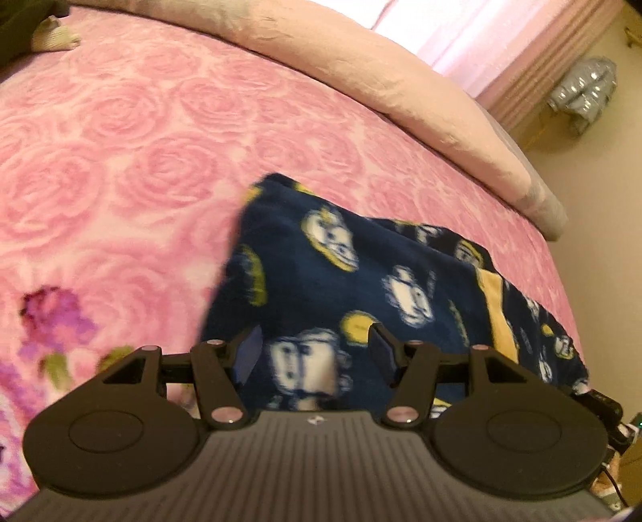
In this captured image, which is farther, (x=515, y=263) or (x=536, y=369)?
(x=515, y=263)

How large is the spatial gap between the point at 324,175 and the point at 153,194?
0.210m

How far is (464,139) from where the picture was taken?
62.1 cm

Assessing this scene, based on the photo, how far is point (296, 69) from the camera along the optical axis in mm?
524

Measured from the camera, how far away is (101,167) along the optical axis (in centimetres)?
21.1

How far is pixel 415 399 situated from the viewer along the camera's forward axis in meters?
0.065

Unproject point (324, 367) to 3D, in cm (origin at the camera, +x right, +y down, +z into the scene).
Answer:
(0.5, 6.7, 17.6)

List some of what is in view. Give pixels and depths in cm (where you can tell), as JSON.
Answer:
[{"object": "white sock", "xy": [52, 36]}, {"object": "pink floral bedspread", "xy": [120, 160], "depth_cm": 22.5}, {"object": "navy fleece garment", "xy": [361, 281], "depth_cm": 22.5}]

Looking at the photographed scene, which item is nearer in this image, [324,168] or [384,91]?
[324,168]

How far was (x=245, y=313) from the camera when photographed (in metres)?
0.170

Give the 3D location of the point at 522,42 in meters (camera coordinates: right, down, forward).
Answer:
(1.276, -1.336, 1.158)

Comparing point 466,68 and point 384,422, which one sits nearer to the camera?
point 384,422

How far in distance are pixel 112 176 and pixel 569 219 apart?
223.9cm

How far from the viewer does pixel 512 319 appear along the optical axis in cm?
36.9

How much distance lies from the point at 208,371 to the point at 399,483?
0.060 m

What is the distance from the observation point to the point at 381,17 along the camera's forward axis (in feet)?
4.098

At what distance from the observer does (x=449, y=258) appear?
11.25 inches

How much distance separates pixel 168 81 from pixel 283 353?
0.386m
